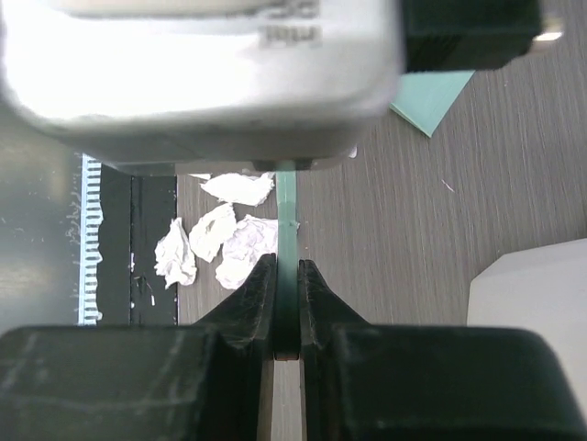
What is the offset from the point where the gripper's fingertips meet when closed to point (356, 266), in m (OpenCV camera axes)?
(0.085, 0.044, 0.332)

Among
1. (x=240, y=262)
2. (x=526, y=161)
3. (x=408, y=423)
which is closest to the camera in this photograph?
(x=408, y=423)

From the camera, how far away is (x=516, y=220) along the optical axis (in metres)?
0.493

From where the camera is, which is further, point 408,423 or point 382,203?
point 382,203

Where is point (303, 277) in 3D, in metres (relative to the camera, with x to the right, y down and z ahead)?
(0.003, 0.019, 0.117)

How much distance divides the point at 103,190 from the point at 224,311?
0.467 meters

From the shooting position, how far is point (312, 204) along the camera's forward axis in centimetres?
48.9

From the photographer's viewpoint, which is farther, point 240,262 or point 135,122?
point 240,262

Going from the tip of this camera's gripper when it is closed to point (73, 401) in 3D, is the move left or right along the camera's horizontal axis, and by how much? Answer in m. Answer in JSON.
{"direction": "left", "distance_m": 0.016}

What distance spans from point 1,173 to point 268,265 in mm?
531

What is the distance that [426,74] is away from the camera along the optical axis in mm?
516

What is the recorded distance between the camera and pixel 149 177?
487 millimetres

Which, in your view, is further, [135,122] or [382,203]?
[382,203]

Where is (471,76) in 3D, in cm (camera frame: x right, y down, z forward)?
(25.7, -20.8, 51.7)

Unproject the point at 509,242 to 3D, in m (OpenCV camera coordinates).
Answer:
(0.295, 0.030, 0.490)

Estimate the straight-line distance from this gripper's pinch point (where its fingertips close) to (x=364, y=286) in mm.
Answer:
350

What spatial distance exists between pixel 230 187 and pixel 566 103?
0.497 m

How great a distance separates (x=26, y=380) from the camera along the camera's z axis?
0.031m

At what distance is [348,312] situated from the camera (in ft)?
0.291

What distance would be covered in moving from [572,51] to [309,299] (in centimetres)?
64.7

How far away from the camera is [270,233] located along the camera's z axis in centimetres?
47.4

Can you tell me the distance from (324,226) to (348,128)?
1.455 feet

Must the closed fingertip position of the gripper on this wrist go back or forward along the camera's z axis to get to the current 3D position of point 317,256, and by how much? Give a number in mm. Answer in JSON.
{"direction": "forward", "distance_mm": 332}

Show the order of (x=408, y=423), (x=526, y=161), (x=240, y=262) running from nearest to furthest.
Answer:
(x=408, y=423) < (x=240, y=262) < (x=526, y=161)

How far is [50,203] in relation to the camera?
1.575ft

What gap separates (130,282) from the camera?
0.471 m

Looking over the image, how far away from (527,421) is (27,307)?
57.8 cm
